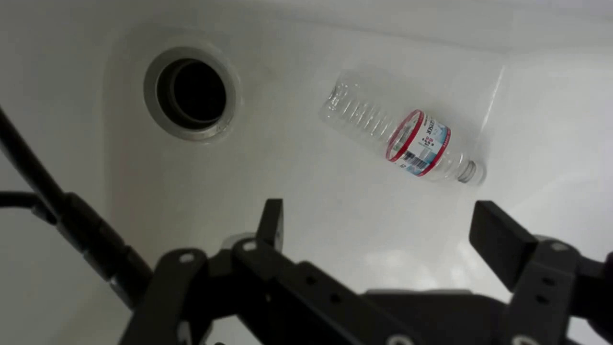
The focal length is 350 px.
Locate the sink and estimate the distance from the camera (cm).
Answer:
(288, 158), 45.0 cm

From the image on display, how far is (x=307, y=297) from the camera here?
0.085m

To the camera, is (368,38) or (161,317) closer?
(161,317)

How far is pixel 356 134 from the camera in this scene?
435 mm

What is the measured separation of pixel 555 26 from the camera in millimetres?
374

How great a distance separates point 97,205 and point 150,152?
0.361ft

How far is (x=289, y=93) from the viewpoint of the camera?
42.6 cm

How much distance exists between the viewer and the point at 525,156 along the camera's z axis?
413 millimetres

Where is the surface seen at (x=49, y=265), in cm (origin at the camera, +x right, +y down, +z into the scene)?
(-36.6, 13.0, 49.5)

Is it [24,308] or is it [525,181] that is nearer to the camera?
[525,181]

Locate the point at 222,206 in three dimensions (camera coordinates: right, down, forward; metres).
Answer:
(-0.116, 0.045, 0.474)

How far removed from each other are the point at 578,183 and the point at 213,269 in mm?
437

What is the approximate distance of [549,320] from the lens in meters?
0.076

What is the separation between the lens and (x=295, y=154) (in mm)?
448

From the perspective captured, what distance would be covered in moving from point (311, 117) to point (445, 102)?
0.525 feet

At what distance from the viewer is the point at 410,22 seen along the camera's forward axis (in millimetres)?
392

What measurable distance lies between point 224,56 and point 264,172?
0.149 m
